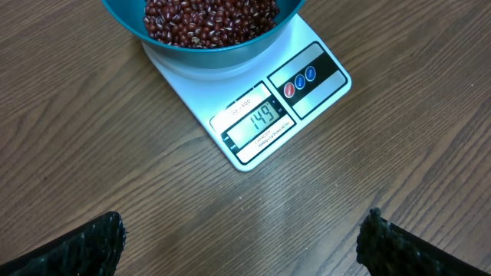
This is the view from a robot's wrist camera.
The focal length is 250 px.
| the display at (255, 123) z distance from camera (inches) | 10 |
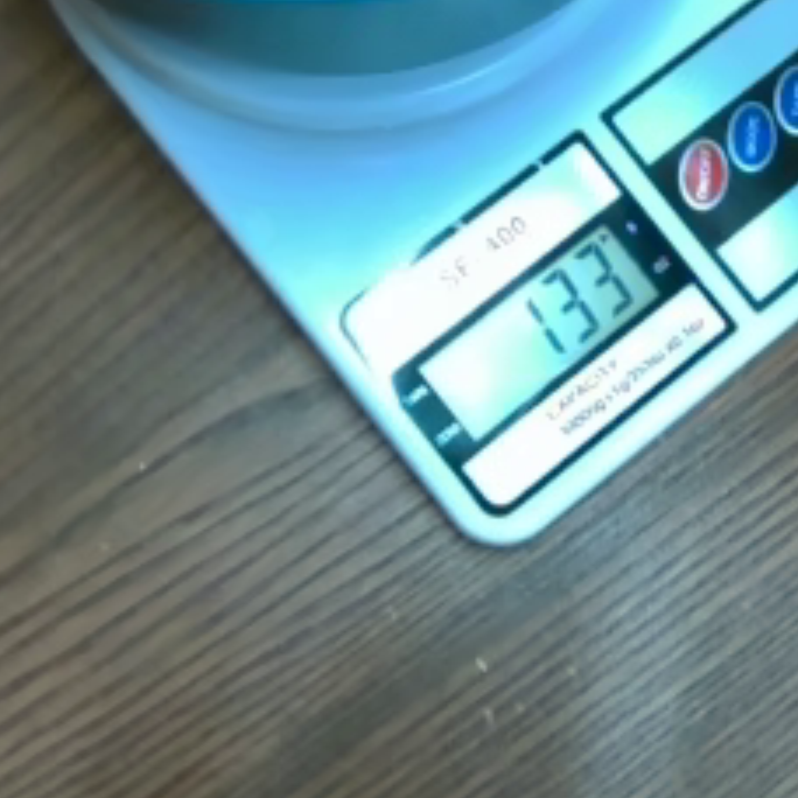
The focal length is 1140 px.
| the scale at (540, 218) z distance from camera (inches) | 10 |
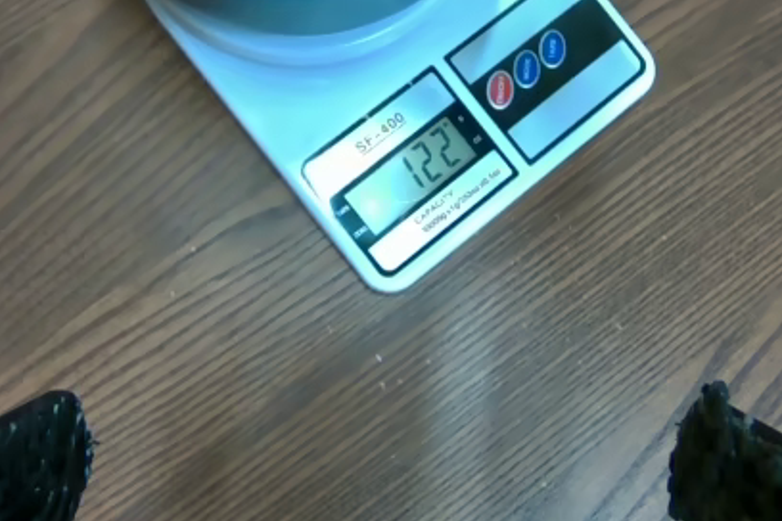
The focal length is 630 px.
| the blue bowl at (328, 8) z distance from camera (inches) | 7 |
